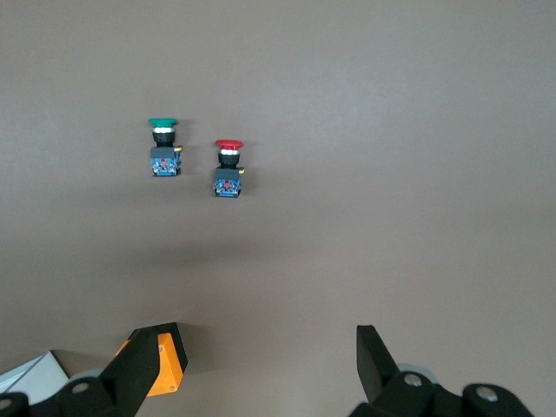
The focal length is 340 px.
> what depth is point column 228, row 376 at
(Unit: inches)
Roughly 21.9 inches from the viewpoint.
> Taking depth into account, what's the distance between point column 180, row 343 and point column 296, row 352? (Unit: inches)
Roughly 7.4 inches in a straight line.
> Measure the straight-line distance from point column 223, row 371 to point column 148, row 58. (Unit: inches)
About 19.4 inches, straight-line.
> How far is point column 180, row 343 from where the picture was taken? (Unit: inches)
Roughly 21.0 inches.
> how far between point column 228, row 376 and point column 354, row 290
(Unit: inches)
About 10.0 inches, straight-line.
